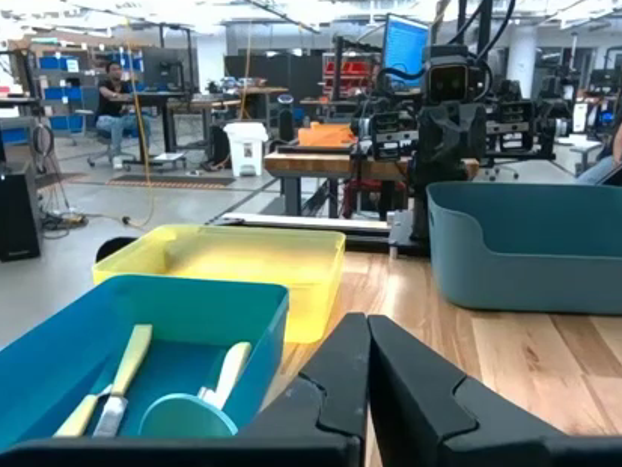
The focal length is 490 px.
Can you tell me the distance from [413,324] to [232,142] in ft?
17.366

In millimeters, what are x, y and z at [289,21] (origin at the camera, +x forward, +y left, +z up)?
(5226, 216, 2227)

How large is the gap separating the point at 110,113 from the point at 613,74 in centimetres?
522.0

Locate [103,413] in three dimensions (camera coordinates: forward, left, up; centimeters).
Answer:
(37.9, 16.2, -14.1)

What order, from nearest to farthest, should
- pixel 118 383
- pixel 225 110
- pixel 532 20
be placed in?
pixel 118 383
pixel 532 20
pixel 225 110

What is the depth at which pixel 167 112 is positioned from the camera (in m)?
5.688

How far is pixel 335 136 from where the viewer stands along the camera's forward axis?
7.170ft

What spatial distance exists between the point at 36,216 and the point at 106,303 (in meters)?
3.416

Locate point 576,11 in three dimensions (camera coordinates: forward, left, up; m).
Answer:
(4.595, -2.518, 2.106)

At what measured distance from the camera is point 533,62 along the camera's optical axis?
4.748 meters

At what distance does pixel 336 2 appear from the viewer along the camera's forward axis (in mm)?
5103

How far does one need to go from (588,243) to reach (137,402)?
61.5cm

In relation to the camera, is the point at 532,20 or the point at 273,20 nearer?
the point at 532,20

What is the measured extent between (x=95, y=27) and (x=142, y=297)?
5.917m

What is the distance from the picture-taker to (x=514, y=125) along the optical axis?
1.854 feet

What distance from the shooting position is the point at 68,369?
0.431 meters

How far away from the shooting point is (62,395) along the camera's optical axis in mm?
413

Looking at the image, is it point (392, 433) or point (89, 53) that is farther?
point (89, 53)

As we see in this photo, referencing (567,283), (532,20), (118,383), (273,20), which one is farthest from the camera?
(273,20)

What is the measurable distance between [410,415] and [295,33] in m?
5.718

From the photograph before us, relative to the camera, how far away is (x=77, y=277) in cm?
301.9

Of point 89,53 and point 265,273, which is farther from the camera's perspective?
point 89,53

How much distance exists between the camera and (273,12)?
521.8 centimetres
